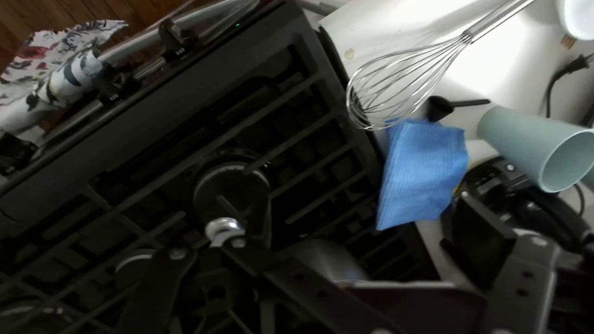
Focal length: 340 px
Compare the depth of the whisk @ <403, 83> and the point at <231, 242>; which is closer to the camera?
The point at <231, 242>.
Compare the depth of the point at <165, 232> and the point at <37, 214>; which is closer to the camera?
The point at <37, 214>.
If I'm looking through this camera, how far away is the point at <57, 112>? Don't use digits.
Forty-nine centimetres.
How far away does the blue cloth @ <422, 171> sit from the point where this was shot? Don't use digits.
Forty-eight centimetres.
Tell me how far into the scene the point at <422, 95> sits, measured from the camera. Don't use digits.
Forty-four centimetres.
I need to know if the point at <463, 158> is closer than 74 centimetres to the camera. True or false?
True.
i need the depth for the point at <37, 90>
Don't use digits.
Forty-five centimetres.
